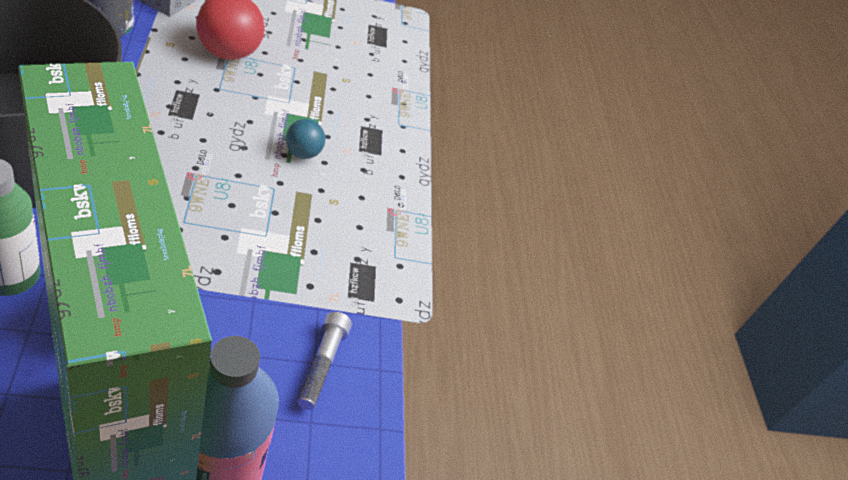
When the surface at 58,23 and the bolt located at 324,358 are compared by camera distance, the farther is the surface at 58,23.
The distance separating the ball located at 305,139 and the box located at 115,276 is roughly 51.7 cm.
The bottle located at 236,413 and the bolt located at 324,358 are 19.3 cm apart.
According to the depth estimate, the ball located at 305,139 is 86.2 cm from the camera.
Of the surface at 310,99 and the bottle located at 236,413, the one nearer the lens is the bottle located at 236,413.
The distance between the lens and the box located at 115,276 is 36.0 cm.
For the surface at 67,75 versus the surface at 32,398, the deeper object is the surface at 32,398.
